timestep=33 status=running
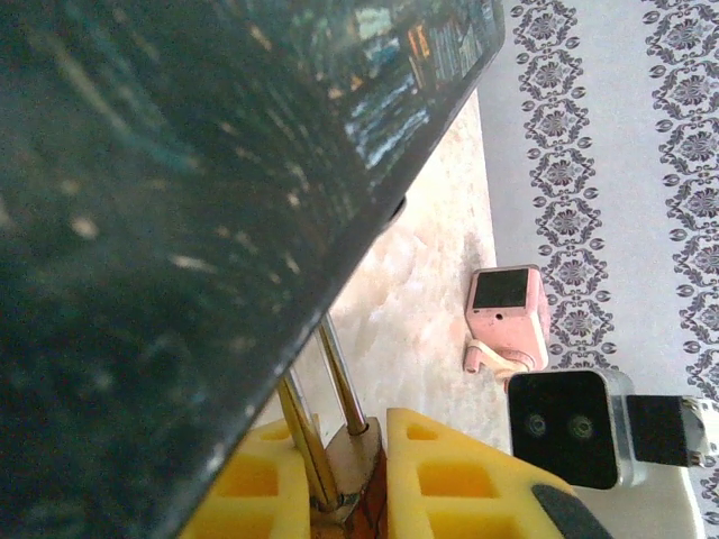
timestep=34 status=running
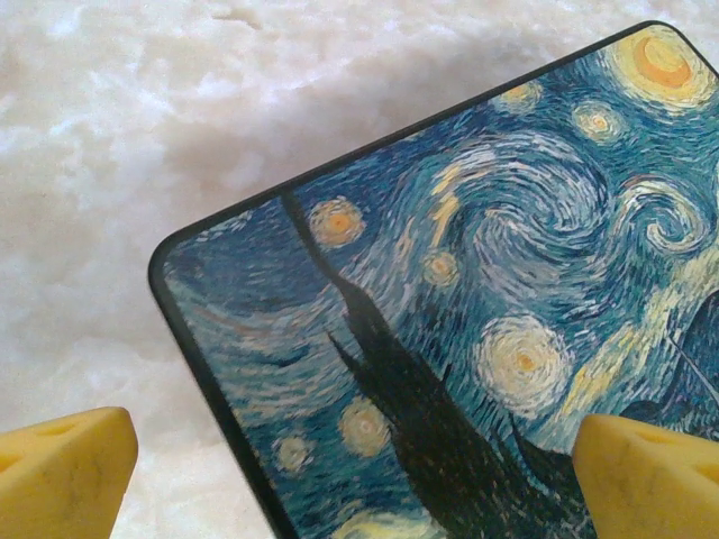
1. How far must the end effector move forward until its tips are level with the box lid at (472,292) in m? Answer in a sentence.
Only counting the approach direction, the box lid at (472,292) is forward of the fingertip plane by 0.056 m.
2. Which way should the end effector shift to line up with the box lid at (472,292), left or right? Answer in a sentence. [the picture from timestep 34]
With respect to the fingers, the box lid at (472,292) is located on the right.
